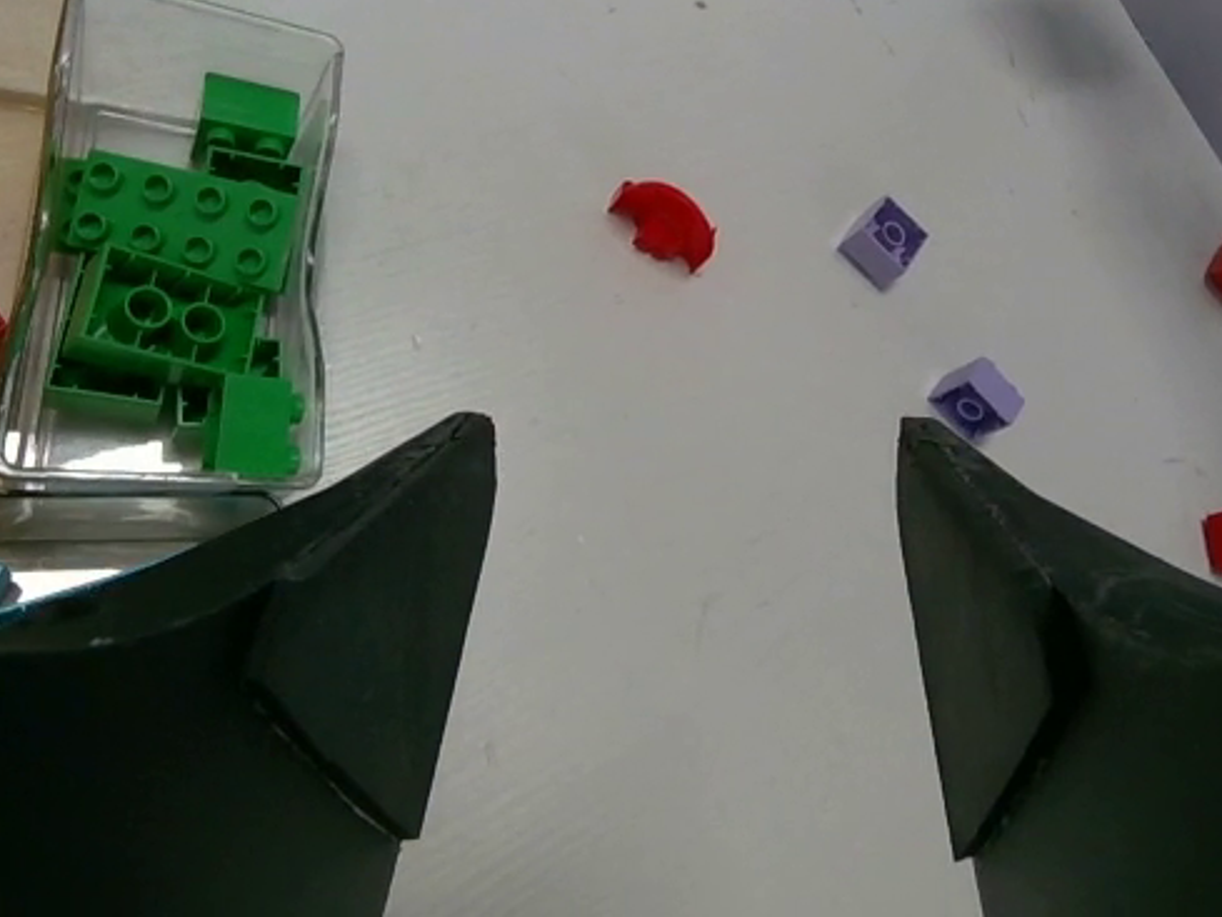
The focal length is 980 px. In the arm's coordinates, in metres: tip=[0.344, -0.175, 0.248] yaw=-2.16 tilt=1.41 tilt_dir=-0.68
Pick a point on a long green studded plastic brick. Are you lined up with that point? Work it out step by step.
Long green studded plastic brick: pixel (221, 228)
Spot straight below the gripper: (382, 665)
Offset right in the picture ~ -0.082 m
Offset up in the picture ~ 0.119 m
Picture right, in the arm's axes = (cos(yaw), sin(yaw)) = (cos(-2.16), sin(-2.16)) = (-0.556, -0.831)
Picture up, in the arm's axes = (-sin(yaw), cos(yaw)) = (0.831, -0.556)
Move = offset right * picture right + offset up * picture up = -0.082 * (-0.556, -0.831) + 0.119 * (0.831, -0.556) = (0.144, 0.002) m
Target = tip + move = (0.344, -0.175) + (0.144, 0.002) = (0.488, -0.173) m
Distance to move = sqrt(0.144**2 + 0.002**2) = 0.144 m
Lined up (within 0.02 m)? 0.144 >= 0.02, so no
